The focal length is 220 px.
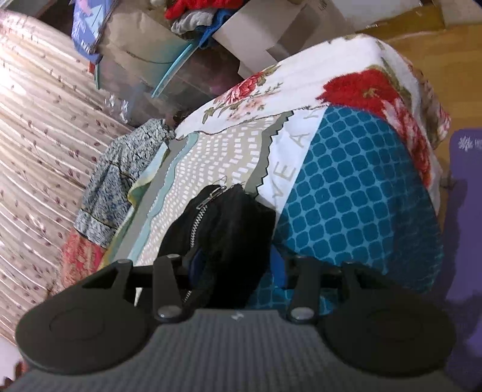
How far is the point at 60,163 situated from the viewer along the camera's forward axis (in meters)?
0.989

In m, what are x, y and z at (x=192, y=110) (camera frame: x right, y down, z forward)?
(-0.149, -0.275, 0.664)

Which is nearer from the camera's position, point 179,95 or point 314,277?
point 314,277

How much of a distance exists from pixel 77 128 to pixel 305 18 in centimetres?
128.1

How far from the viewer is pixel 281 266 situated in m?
0.099

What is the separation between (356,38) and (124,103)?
1263mm

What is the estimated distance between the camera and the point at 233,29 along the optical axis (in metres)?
0.331

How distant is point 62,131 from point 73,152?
15.0cm

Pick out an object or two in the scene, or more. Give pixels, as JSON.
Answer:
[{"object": "purple mat", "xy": [464, 211]}, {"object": "pants", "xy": [222, 223]}, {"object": "silver zipper", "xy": [198, 217]}, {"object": "bed", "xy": [355, 196]}]

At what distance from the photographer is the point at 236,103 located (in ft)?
1.229

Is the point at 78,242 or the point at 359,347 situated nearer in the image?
the point at 359,347

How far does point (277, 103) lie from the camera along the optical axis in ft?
0.839

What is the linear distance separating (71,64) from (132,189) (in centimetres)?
110.2

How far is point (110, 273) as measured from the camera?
0.248 ft

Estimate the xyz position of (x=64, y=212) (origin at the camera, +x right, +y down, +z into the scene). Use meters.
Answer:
(-1.035, 0.082, 1.031)

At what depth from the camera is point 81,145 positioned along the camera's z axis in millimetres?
1044

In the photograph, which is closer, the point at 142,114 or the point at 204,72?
the point at 204,72

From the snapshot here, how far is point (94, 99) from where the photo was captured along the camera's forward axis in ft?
3.360
